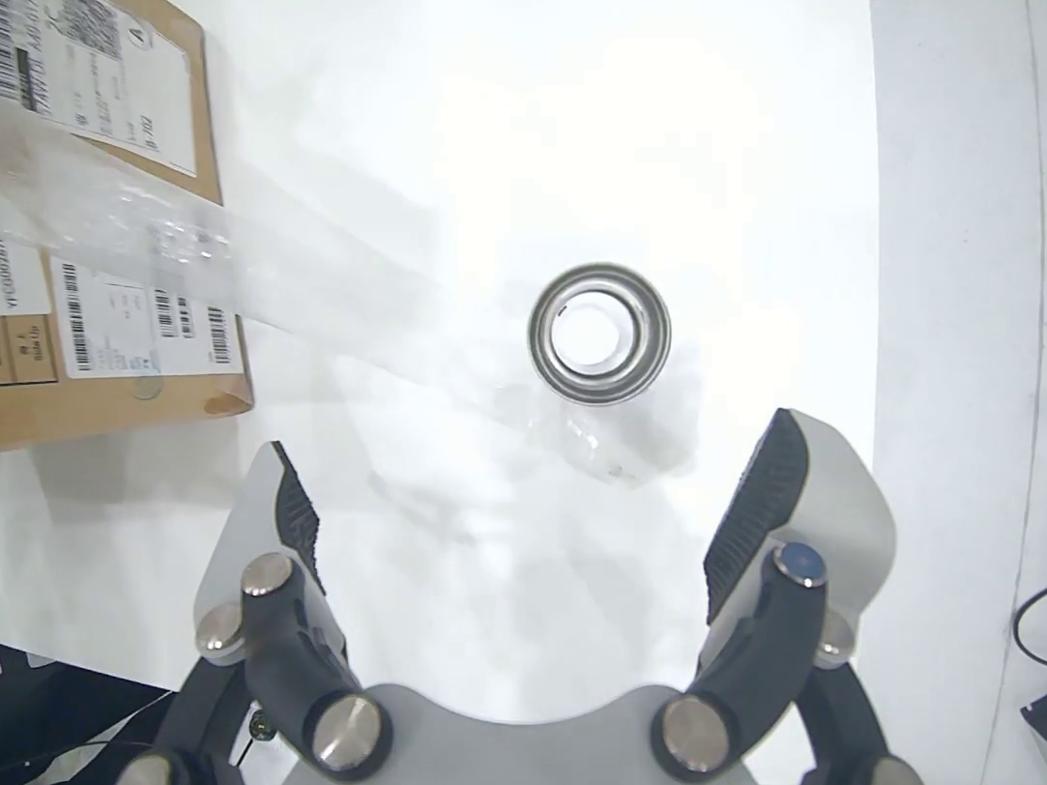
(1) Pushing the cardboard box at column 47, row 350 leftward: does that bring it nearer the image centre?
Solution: No
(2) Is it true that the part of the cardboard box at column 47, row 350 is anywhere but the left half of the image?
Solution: No
